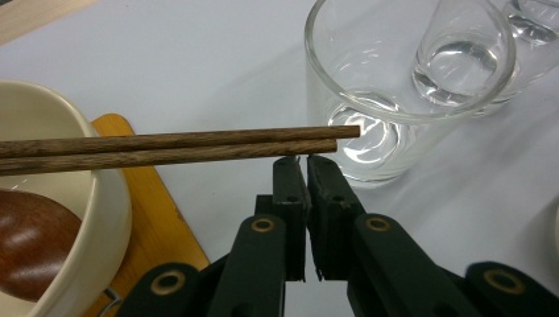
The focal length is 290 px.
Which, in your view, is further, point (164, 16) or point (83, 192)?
point (164, 16)

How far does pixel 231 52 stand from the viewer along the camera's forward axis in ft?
0.71

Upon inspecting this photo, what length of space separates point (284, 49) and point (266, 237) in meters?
0.18

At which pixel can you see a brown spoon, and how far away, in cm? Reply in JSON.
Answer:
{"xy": [25, 243], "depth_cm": 13.0}

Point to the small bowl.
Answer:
(62, 198)

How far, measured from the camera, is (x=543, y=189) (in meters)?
0.16

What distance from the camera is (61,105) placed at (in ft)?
0.39

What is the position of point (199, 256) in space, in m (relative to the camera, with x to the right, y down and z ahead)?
(-0.043, 0.053, 0.154)

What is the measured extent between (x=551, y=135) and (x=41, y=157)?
0.26m

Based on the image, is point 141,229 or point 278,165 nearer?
point 278,165

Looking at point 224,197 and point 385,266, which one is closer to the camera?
point 385,266

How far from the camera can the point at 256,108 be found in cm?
19.5

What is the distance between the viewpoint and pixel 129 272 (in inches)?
5.99

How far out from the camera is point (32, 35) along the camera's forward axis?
24.0 centimetres

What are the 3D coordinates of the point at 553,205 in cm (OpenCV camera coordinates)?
(15.2, 2.6, 15.8)

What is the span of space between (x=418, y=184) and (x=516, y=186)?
55 mm

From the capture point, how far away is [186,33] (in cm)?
22.9

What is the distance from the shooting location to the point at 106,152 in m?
0.09

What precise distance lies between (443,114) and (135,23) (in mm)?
249
